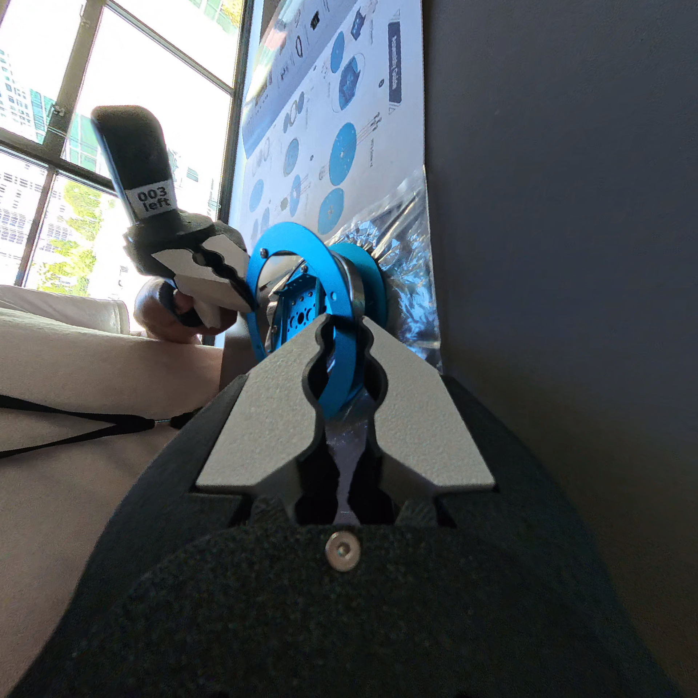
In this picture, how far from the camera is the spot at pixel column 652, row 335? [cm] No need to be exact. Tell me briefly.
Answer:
8 cm or so.
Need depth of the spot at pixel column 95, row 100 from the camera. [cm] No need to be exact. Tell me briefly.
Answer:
That's 170 cm.
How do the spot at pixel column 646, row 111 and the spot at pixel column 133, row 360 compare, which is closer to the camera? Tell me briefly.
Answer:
the spot at pixel column 646, row 111
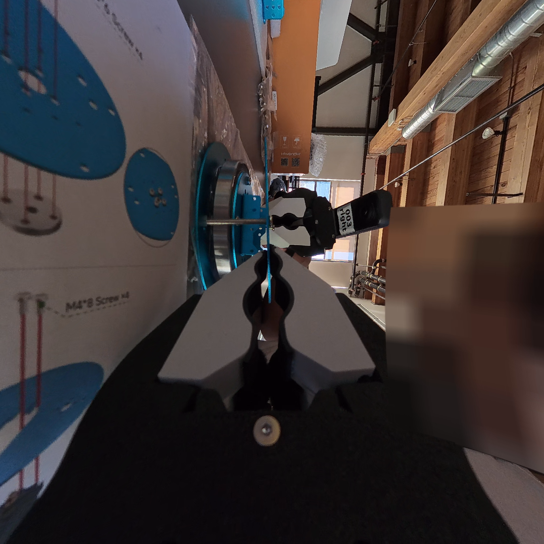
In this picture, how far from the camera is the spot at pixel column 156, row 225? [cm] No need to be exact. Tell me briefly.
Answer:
9 cm or so.
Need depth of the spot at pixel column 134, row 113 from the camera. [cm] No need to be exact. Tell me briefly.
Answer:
That's 7 cm.
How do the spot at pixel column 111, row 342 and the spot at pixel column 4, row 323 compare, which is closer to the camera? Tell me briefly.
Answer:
the spot at pixel column 4, row 323
